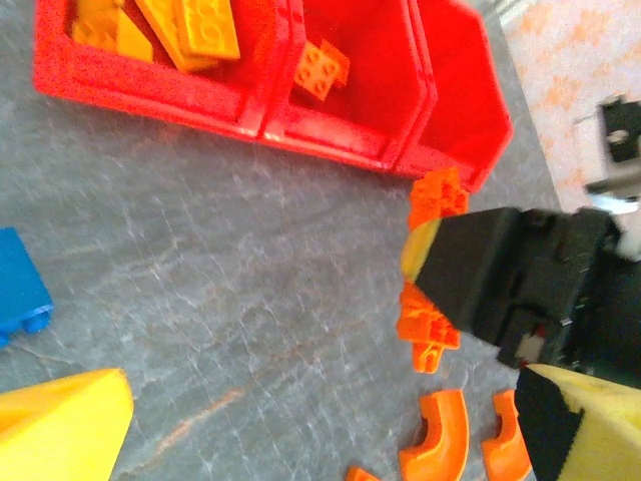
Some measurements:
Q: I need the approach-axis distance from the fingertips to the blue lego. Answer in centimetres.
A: Approximately 6.4 cm.
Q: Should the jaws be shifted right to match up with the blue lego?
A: No.
